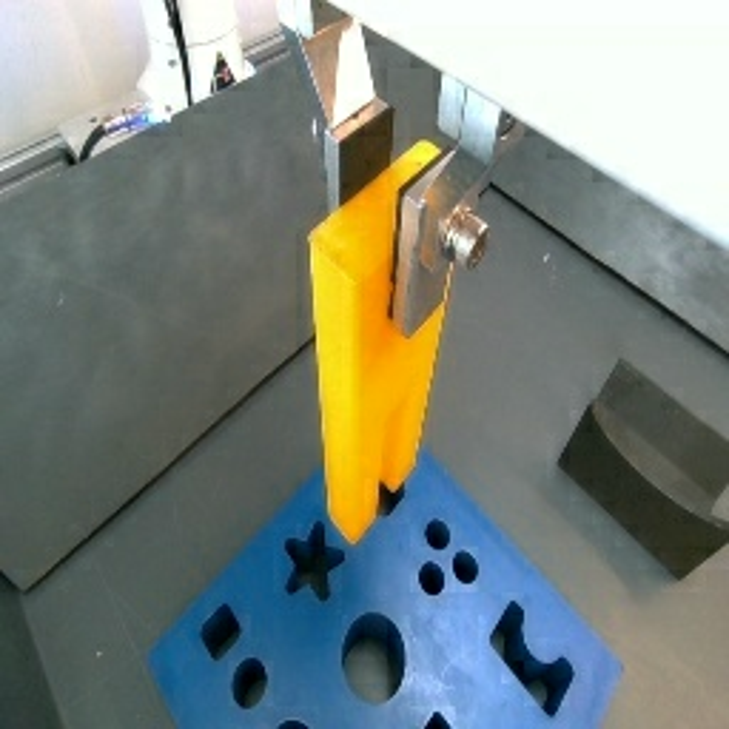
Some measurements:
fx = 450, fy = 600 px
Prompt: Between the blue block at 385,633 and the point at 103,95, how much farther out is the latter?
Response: 36 cm

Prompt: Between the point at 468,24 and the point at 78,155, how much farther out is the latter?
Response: 54 cm

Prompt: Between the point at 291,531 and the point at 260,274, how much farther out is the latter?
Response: 11 cm

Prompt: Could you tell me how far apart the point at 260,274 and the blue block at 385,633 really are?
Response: 28 cm

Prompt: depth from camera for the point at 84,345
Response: 37 cm

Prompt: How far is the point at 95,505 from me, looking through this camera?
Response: 38 cm

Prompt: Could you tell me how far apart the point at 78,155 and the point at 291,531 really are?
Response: 54 cm

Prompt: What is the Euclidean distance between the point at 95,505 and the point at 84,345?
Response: 10 cm

